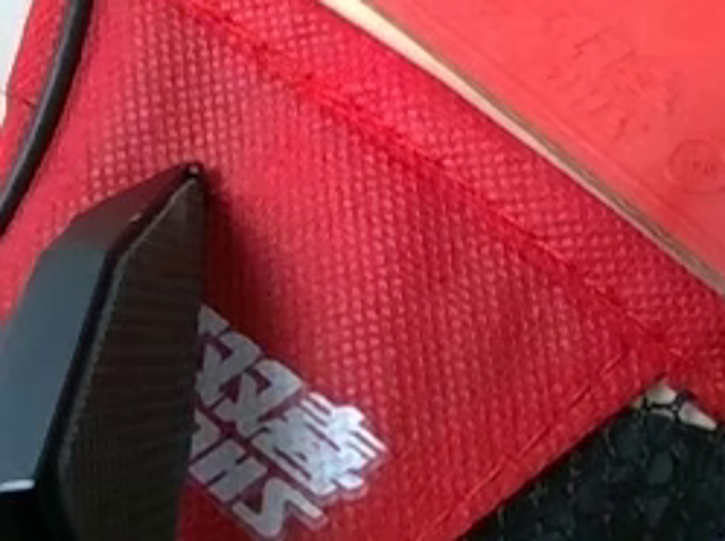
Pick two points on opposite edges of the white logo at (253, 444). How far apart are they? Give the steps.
Actual size ≈ 1.8 cm
Endpoints: (215, 502), (298, 379)
Size in the image = sqrt((298 - 215)^2 + (502 - 379)^2) = 148 px
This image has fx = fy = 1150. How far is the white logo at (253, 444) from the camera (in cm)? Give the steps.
Depth = focal length * actual size / size in the image = 1150 * 1.8 / 148 = 14.0 cm
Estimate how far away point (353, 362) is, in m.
0.14
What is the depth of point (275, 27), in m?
0.16
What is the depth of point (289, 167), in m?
0.15
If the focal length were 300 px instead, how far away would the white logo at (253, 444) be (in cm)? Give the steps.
Depth = focal length * actual size / size in the image = 300 * 1.8 / 148 = 3.6 cm
